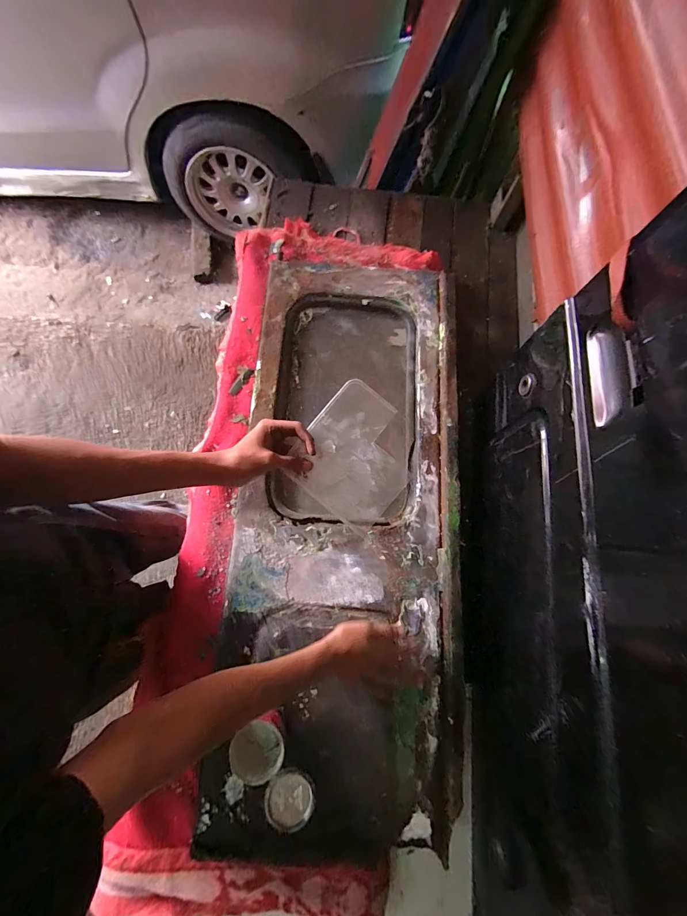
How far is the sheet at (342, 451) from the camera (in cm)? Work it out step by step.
Endpoints: (396, 409), (318, 505)
True span ≈ 17.2 cm
Apparent span = √((396 − 318)² + (505 − 409)²) = 124 px
Focal length ≈ 350 px
Distance = focal length × true span ÷ apparent span = 350 × 17.2 ÷ 124 = 48.5 cm
